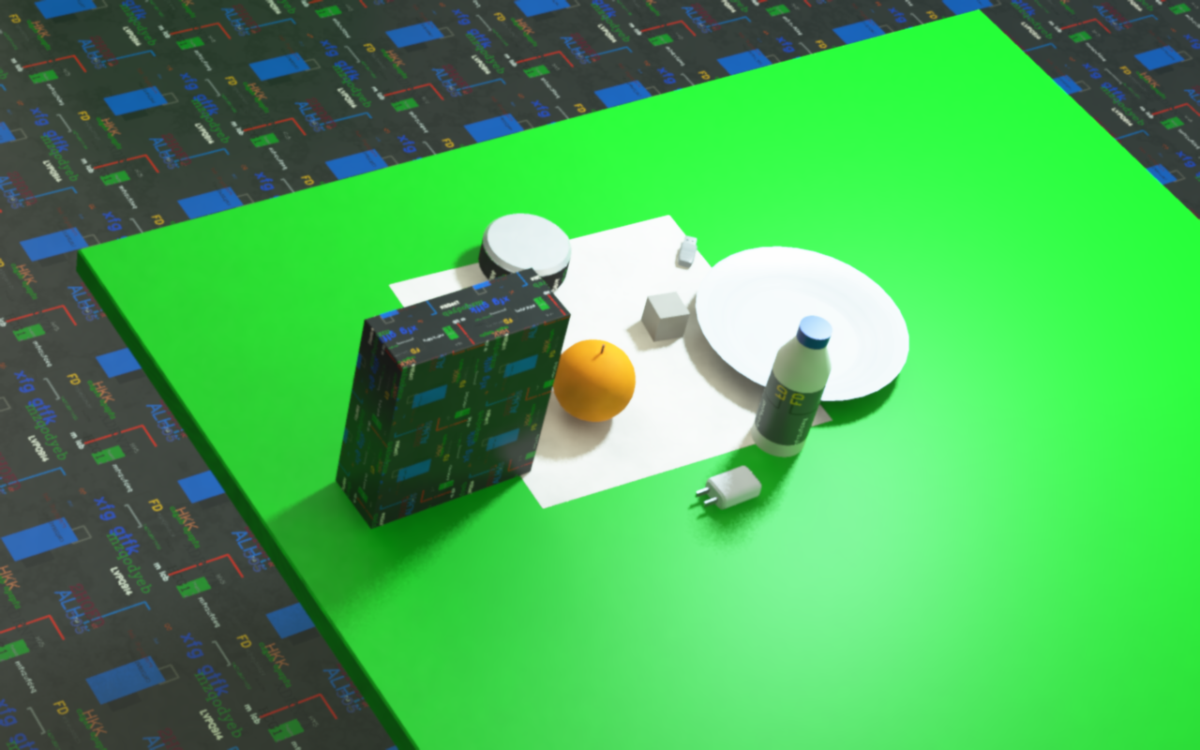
The nearer to the camera, of the plug at (687, 252) and the point at (383, 440), is the point at (383, 440).
The nearer to the camera, of the point at (139, 543) and the plate at (792, 289), is the plate at (792, 289).
The nearer to the camera, of the point at (464, 28) and the block at (665, 316), is the block at (665, 316).
The nearer to the camera, of the box at (450, 396) and the point at (496, 129), is the box at (450, 396).
The segment joining the box at (450, 396) and the block at (665, 316) has a length of 0.34 m.
Seen from the camera, the point at (1053, 315) lies at a depth of 2.54 m.
